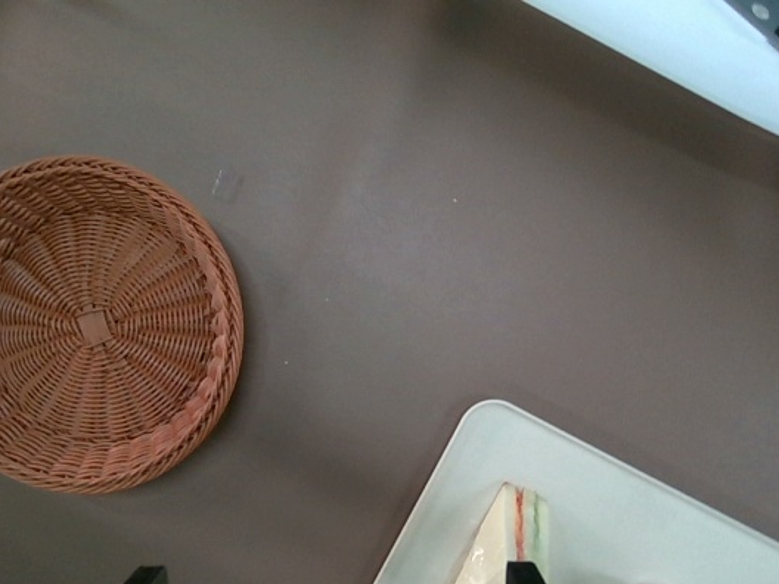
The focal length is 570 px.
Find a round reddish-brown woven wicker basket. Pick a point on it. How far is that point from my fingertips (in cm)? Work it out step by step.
Where the fingertips would meet: at (333, 545), depth ~ 16.3 cm
Round reddish-brown woven wicker basket: at (78, 323), depth ~ 53.7 cm
Ahead = object depth - fingertip depth = 53.7 - 16.3 = 37.4 cm
Right of the fingertips ~ -26.8 cm
Down from the fingertips ~ -8.9 cm
Distance = sqrt(ahead**2 + right**2 + down**2) = sqrt(37.4**2 + (-26.8)**2 + (-8.9)**2) = 46.9 cm
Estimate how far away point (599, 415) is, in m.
0.550
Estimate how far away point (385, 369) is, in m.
0.550
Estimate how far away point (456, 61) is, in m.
0.532
